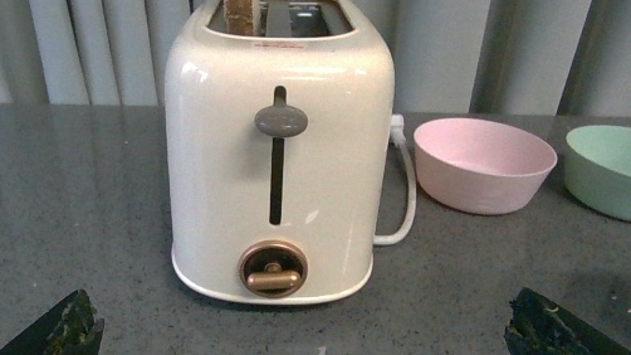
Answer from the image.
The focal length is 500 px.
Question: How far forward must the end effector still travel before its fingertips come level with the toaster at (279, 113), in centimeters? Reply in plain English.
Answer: Only counting the approach direction, the toaster at (279, 113) is forward of the fingertip plane by 13.7 centimeters.

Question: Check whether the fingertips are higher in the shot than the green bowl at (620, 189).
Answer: No.

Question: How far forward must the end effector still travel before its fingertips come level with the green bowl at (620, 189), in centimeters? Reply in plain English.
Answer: Only counting the approach direction, the green bowl at (620, 189) is forward of the fingertip plane by 27.0 centimeters.

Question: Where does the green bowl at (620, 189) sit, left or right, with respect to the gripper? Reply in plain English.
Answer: With the gripper as reference, the green bowl at (620, 189) sits to the right.

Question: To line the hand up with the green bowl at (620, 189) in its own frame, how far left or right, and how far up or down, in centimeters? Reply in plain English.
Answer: Aligning the claw with the green bowl at (620, 189) in the end effector's frame takes 29.1 centimeters to the right and 13.0 centimeters down.

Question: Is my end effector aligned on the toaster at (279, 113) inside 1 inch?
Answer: Yes

